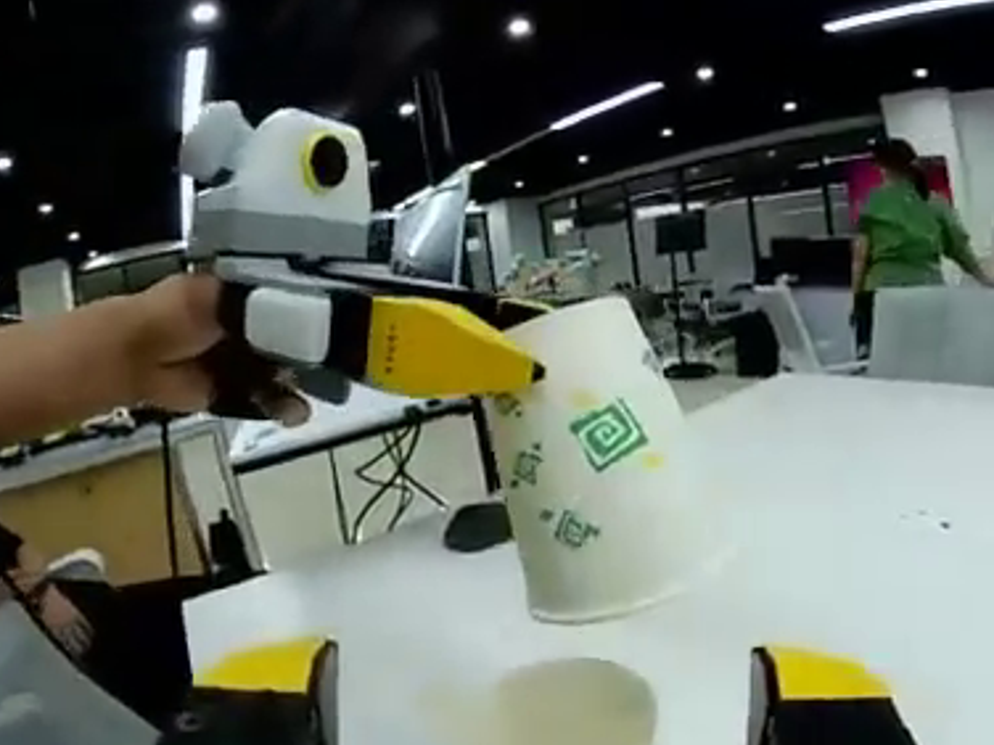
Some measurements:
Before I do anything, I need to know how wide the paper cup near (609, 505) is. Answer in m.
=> The paper cup near (609, 505): about 0.055 metres.
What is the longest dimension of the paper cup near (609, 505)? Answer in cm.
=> Around 8.7 centimetres, longest side.
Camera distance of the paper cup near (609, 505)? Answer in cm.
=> It's roughly 14.9 centimetres from the lens.
